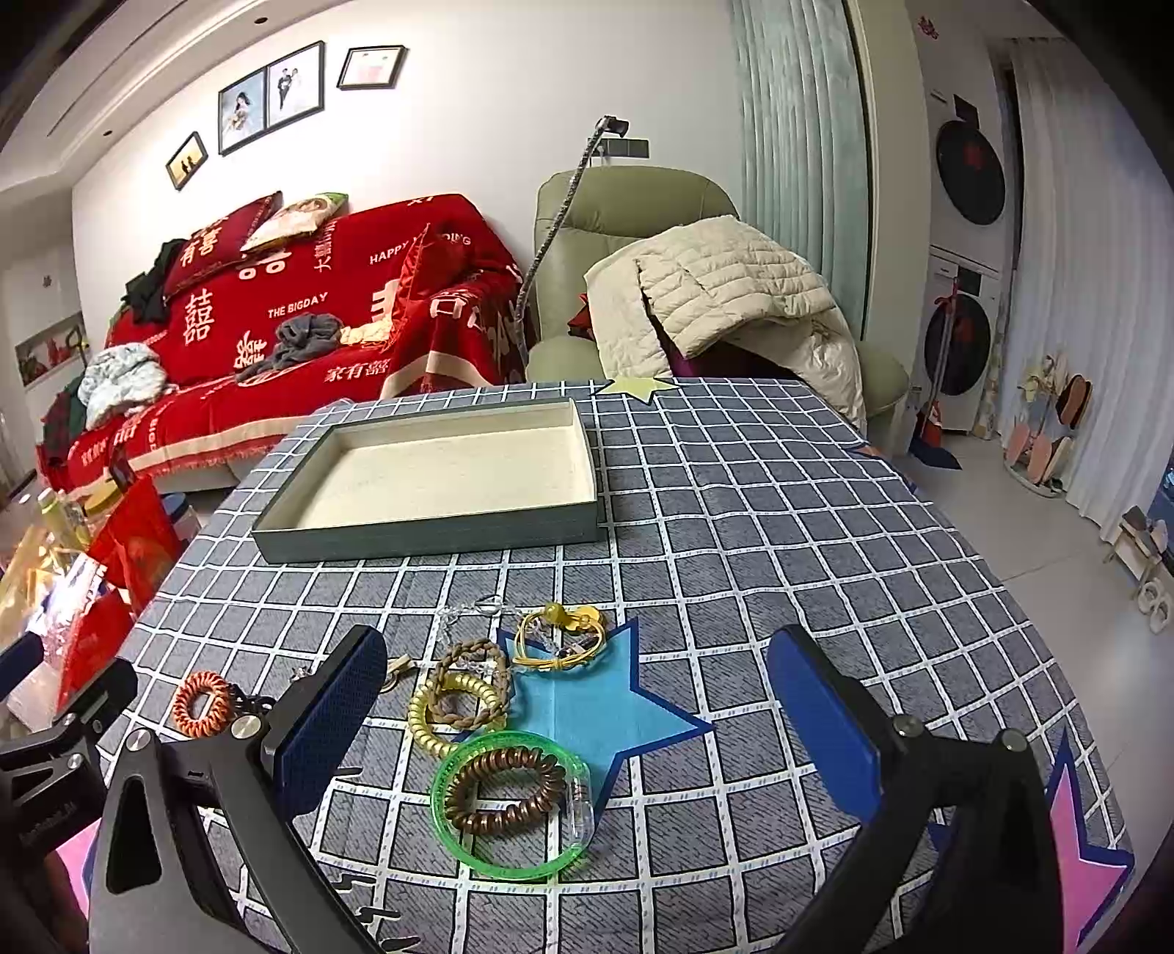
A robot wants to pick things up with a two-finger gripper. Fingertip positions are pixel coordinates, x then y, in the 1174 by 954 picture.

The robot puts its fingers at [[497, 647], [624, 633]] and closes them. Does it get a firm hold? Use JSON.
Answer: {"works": false, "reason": "blocked"}

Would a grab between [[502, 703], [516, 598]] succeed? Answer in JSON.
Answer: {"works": false, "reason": "slips"}

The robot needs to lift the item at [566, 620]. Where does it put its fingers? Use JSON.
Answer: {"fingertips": [[555, 594], [566, 699]]}

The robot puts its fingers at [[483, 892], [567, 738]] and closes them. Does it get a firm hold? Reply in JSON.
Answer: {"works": true}

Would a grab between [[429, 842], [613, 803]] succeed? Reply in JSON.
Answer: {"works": true}

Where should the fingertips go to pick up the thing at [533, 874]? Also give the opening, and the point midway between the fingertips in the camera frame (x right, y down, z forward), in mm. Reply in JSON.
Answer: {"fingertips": [[431, 846], [601, 765]], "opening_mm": 90, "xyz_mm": [-26, 139, 169]}

